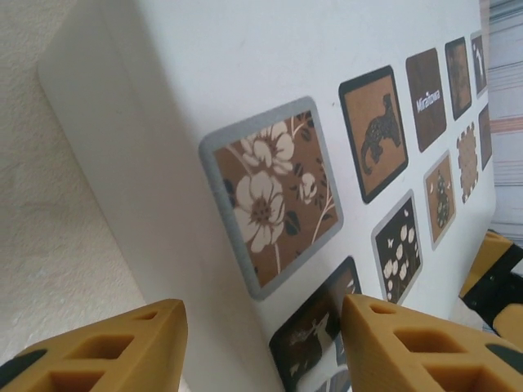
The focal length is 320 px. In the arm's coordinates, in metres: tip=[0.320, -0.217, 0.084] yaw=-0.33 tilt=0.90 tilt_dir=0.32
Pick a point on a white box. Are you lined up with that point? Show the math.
White box: at (165, 98)
Spot straight below the gripper: (261, 310)
Gap right in the picture ≈ -0.039 m
Gap up in the picture ≈ 0.051 m
Picture right, in the arm's axes = (cos(yaw), sin(yaw)) = (cos(-0.33), sin(-0.33)) = (0.946, -0.324)
Picture up, in the arm's axes = (-sin(yaw), cos(yaw)) = (0.324, 0.946)
Move = gap right × picture right + gap up × picture up = -0.039 × (0.946, -0.324) + 0.051 × (0.324, 0.946) = (-0.020, 0.061) m
Goal = tip + move = (0.320, -0.217) + (-0.020, 0.061) = (0.300, -0.156) m
Distance to move = √((-0.020)² + 0.061²) = 0.064 m
Lined up (within 0.02 m)? 0.064 ≥ 0.02, so no
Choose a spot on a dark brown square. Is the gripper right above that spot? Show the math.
Dark brown square: at (430, 100)
Spot straight below the gripper: (261, 310)
Gap right in the picture ≈ 0.086 m
Gap up in the picture ≈ 0.079 m
Picture right, in the arm's axes = (cos(yaw), sin(yaw)) = (cos(-0.33), sin(-0.33)) = (0.946, -0.324)
Picture up, in the arm's axes = (-sin(yaw), cos(yaw)) = (0.324, 0.946)
Move = gap right × picture right + gap up × picture up = 0.086 × (0.946, -0.324) + 0.079 × (0.324, 0.946) = (0.107, 0.047) m
Goal = tip + move = (0.320, -0.217) + (0.107, 0.047) = (0.427, -0.170) m
Distance to move = √(0.107² + 0.047²) = 0.117 m
Lined up (within 0.02 m)? 0.117 ≥ 0.02, so no
